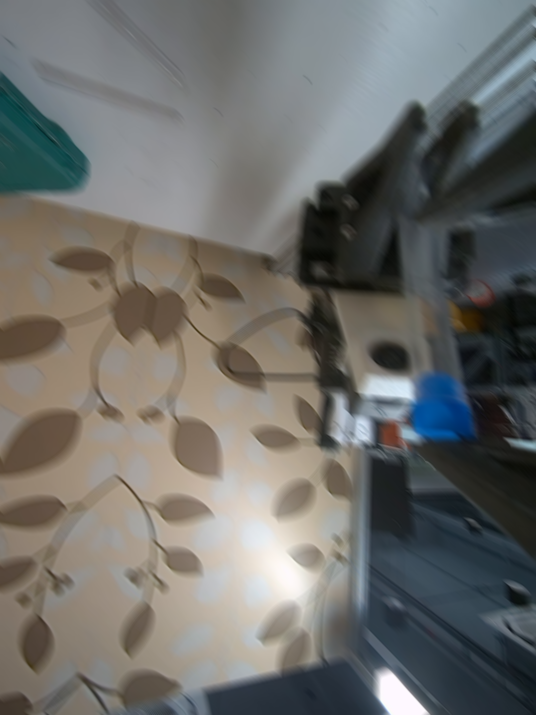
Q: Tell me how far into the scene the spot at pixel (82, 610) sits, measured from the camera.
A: 59.9 cm
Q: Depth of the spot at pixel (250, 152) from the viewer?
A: 41.4 cm
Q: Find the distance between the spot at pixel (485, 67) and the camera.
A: 29.2 cm
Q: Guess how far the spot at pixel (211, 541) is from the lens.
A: 69.9 cm
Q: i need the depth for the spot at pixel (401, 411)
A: 18.8 cm
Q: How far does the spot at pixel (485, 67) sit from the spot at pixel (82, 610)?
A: 99.6 cm
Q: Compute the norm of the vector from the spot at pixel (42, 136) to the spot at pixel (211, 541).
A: 78.9 cm
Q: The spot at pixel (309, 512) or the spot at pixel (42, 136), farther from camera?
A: The spot at pixel (309, 512)
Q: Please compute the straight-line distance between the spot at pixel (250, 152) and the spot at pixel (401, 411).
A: 41.0 cm
